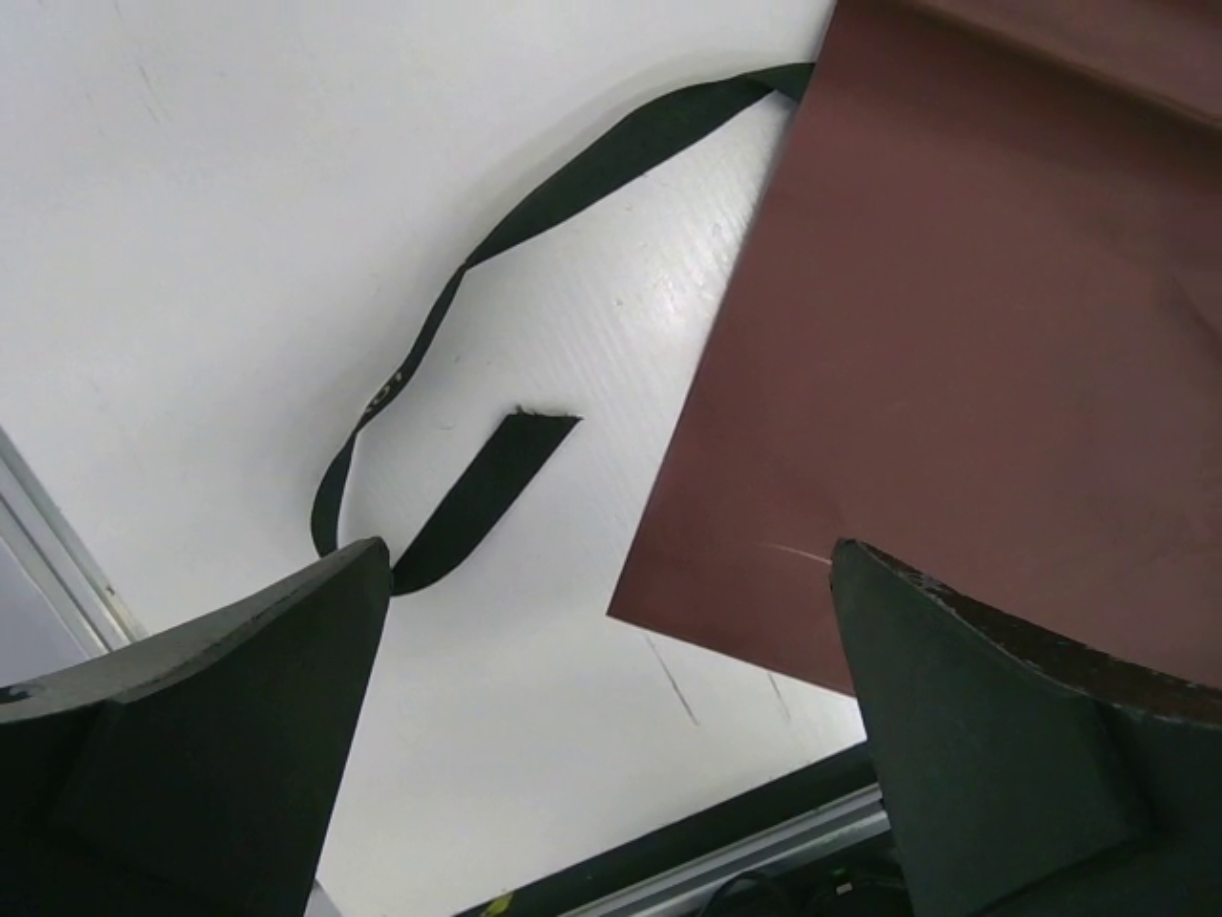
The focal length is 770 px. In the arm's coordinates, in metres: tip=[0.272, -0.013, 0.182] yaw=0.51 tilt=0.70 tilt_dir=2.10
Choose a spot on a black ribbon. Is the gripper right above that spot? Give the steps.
Black ribbon: pixel (690, 113)
Where the gripper would land: (590, 420)
Offset right in the picture ≈ 0.038 m
Offset up in the picture ≈ 0.117 m
Picture right, in the arm's axes = (cos(yaw), sin(yaw)) = (cos(0.51), sin(0.51)) = (0.873, 0.488)
Picture up, in the arm's axes = (-sin(yaw), cos(yaw)) = (-0.488, 0.873)
Move = offset right × picture right + offset up × picture up = 0.038 × (0.873, 0.488) + 0.117 × (-0.488, 0.873) = (-0.024, 0.121) m
Target = tip + move = (0.272, -0.013) + (-0.024, 0.121) = (0.248, 0.108) m
Length of the move = √((-0.024)² + 0.121²) = 0.123 m
Lined up (within 0.02 m)? 0.123 ≥ 0.02, so no
